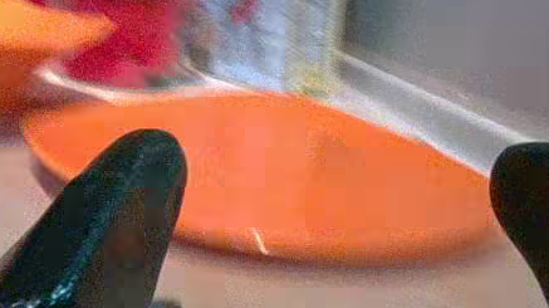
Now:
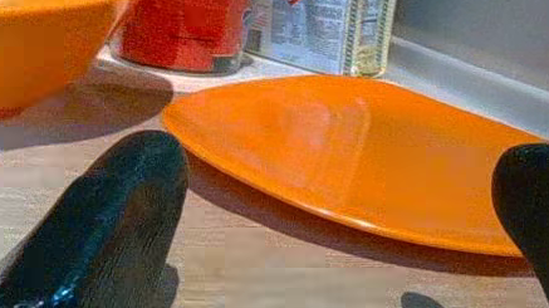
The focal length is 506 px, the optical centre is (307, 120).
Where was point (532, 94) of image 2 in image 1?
[449, 111]
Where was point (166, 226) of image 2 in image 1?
on the gripper
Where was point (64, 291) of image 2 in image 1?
on the gripper
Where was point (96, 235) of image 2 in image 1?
on the gripper
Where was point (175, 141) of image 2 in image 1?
on the gripper
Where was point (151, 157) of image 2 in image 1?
on the gripper
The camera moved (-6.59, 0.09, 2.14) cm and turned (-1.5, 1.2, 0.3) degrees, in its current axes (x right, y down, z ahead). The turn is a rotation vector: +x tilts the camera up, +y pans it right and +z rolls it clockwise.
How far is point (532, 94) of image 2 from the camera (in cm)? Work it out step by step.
Match in image 1: (449, 111)
Lens distortion: small
Without the rotation = (449, 111) rotated by (1.5, -1.2, -0.3) degrees = (438, 97)
Parallax in x = 438 − 532 = -94 px
Pixels from centre = 438 − 307 = 131 px
Depth = (focal length × move right − pixels from centre × move ahead) ÷ parallax = (506 × (-6.59) − 131 × 2.14) ÷ (-94) = (-3334.54 − 280.34) ÷ (-94) = -3614.88 ÷ (-94) = 38.5 cm
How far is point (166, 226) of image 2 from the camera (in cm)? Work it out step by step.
Match in image 1: it moves with the camera, so can't triangulate
Depth by eye ≈ 8.6 cm
